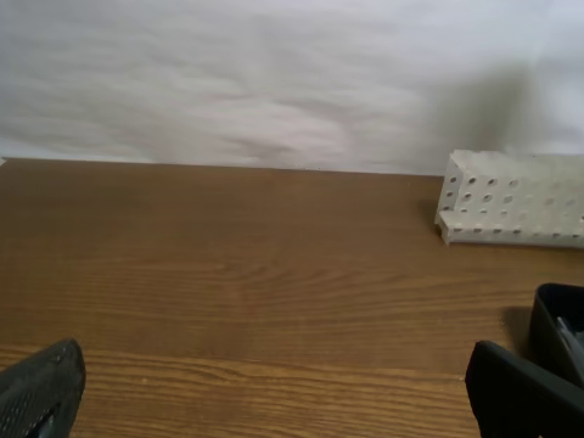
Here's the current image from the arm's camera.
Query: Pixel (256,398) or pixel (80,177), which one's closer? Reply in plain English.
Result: Pretty sure it's pixel (256,398).
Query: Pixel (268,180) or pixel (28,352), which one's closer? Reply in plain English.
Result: Pretty sure it's pixel (28,352).
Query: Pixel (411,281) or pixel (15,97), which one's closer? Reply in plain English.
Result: Pretty sure it's pixel (411,281).
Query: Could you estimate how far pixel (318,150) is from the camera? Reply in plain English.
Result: Around 625 mm.
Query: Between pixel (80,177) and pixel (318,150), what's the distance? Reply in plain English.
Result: 370 mm
